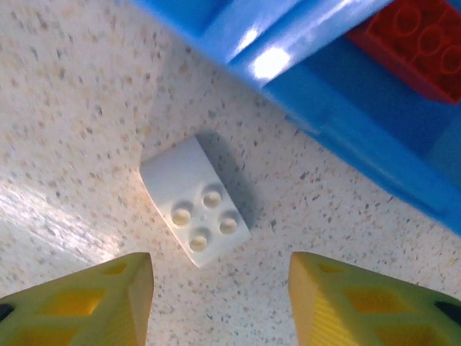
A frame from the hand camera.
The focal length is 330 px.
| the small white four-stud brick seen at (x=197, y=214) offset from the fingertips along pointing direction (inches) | 2.2 |
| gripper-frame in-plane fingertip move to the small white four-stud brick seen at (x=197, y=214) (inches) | left: 0.4, down: 1.0 |
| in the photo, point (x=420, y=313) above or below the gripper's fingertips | below |
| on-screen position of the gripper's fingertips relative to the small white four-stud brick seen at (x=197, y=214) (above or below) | below |
